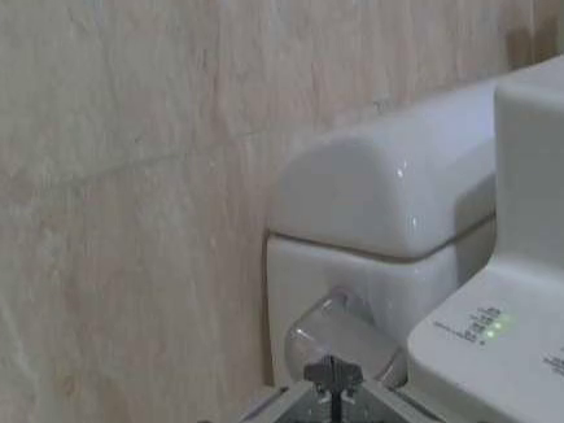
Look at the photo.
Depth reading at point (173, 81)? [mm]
381mm
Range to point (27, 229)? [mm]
309mm
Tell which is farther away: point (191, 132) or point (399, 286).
point (191, 132)
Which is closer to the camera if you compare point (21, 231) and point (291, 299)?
point (21, 231)
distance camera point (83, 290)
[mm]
326mm
